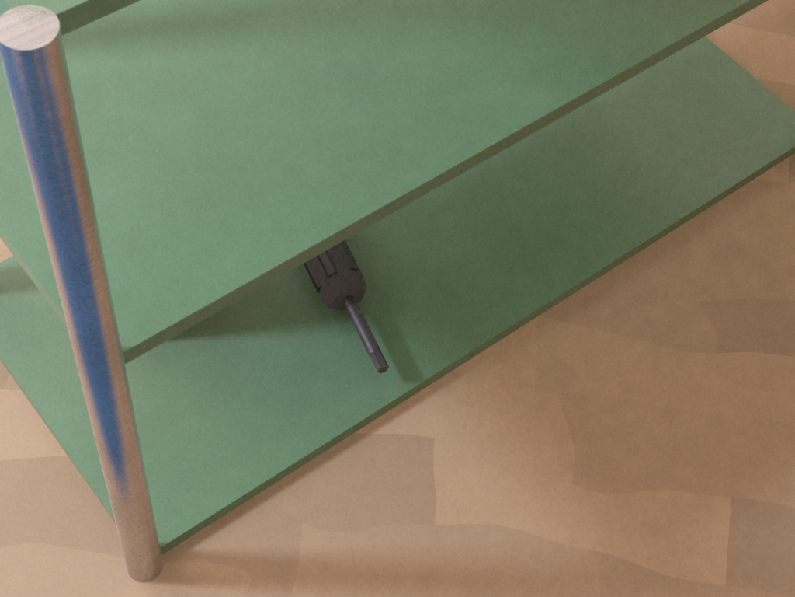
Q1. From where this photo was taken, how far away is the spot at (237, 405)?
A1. About 68.2 centimetres

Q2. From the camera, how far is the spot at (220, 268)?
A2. About 52.5 centimetres

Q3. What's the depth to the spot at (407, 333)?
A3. About 71.2 centimetres

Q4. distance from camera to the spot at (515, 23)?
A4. About 61.0 centimetres

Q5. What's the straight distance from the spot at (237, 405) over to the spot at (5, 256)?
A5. About 15.8 centimetres

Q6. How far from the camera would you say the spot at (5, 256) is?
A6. About 73.5 centimetres

